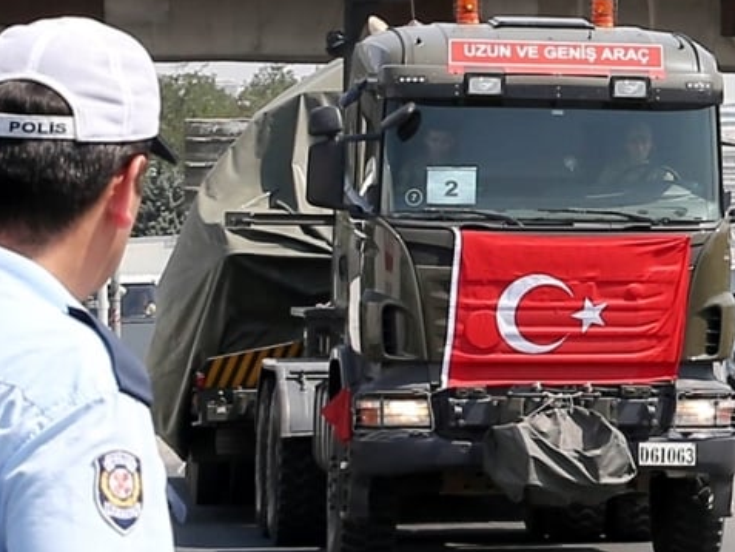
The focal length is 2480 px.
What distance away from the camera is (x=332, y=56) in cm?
1975

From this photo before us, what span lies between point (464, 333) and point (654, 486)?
2.10 m

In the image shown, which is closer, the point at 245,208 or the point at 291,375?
the point at 291,375

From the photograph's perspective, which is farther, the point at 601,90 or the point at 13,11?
the point at 13,11

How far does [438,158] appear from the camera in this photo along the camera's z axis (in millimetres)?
15284

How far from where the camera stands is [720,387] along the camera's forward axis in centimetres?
1574

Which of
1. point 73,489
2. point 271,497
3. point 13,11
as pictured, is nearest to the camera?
point 73,489

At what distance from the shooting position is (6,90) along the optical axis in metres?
2.83

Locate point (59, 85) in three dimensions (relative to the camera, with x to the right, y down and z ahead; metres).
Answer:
(-0.35, -0.22, 2.82)

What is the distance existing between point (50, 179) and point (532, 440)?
12.4 meters

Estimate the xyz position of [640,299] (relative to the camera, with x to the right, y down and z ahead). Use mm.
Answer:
(1676, 147, 15284)

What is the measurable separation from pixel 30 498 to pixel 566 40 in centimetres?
1342

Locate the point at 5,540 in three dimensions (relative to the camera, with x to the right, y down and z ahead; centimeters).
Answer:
(-38, 27, 258)

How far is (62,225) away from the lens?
284 centimetres

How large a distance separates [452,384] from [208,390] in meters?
5.20

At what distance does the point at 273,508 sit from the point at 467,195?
143 inches

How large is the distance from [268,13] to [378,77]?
855 inches

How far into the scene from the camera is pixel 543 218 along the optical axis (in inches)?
599

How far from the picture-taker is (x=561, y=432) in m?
15.2

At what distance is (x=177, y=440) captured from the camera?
2093 cm

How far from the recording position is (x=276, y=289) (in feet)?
66.0

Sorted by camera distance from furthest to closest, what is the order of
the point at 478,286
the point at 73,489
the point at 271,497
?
the point at 271,497, the point at 478,286, the point at 73,489

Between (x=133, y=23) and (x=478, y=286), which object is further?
(x=133, y=23)
